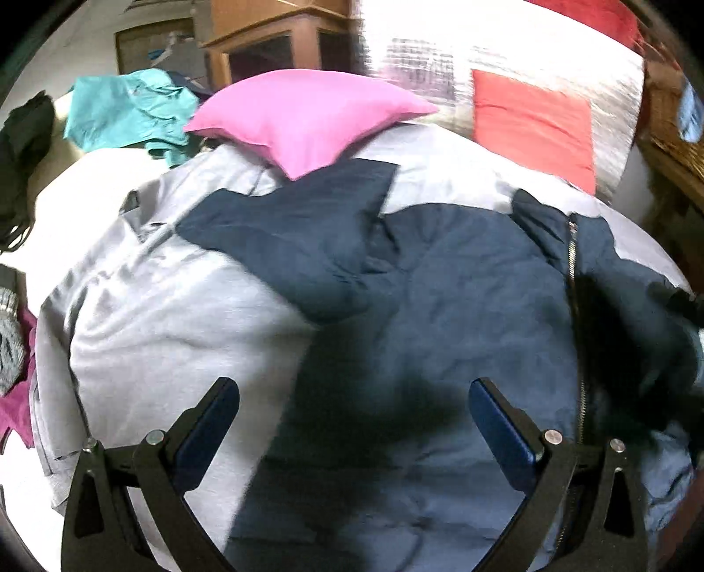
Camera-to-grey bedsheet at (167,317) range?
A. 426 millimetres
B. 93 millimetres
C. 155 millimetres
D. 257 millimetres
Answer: D. 257 millimetres
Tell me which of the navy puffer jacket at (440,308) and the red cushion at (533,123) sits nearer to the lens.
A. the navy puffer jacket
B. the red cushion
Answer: A. the navy puffer jacket
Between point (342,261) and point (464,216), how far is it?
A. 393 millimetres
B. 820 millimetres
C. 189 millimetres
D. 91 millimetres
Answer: C. 189 millimetres
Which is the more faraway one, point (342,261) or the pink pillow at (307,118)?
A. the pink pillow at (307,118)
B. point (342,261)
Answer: A. the pink pillow at (307,118)
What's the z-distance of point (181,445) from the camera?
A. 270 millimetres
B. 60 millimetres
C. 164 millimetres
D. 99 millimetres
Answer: B. 60 millimetres
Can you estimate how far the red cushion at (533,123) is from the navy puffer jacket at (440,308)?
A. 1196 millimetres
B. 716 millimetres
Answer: B. 716 millimetres
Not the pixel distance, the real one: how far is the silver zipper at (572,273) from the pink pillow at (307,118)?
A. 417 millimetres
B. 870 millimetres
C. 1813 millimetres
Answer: A. 417 millimetres
